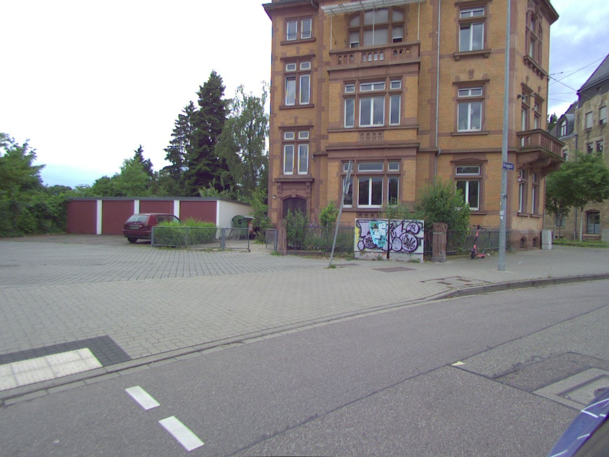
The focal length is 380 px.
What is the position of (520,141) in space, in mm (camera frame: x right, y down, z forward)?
(10294, -3990, 18428)

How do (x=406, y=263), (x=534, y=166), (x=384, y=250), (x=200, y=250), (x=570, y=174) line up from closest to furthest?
(x=406, y=263) → (x=384, y=250) → (x=200, y=250) → (x=534, y=166) → (x=570, y=174)

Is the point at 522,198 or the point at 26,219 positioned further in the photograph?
the point at 26,219

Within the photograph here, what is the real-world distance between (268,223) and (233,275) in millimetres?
10608

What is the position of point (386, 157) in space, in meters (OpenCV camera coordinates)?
(3.83, -3.19, 17.73)

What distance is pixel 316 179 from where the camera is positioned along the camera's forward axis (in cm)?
1983

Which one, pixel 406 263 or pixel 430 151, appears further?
pixel 430 151

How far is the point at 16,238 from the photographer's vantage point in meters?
20.2

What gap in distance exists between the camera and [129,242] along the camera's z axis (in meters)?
18.2

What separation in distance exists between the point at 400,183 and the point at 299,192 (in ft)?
18.2

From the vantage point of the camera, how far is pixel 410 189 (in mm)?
17512

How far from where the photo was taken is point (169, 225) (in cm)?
1659

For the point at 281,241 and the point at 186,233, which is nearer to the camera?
the point at 281,241

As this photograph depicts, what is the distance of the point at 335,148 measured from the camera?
60.0 ft

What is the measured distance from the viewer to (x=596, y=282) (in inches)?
413

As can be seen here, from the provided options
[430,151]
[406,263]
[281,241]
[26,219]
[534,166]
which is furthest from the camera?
[26,219]

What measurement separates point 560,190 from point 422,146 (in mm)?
19268

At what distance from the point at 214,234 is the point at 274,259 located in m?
7.75

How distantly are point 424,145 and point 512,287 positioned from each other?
10.6m

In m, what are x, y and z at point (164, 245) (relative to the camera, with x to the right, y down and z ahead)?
(-6.13, 0.70, 16.29)

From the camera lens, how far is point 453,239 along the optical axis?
14.2m

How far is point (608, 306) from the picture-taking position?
7500mm

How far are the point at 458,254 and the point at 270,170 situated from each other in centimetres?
1100
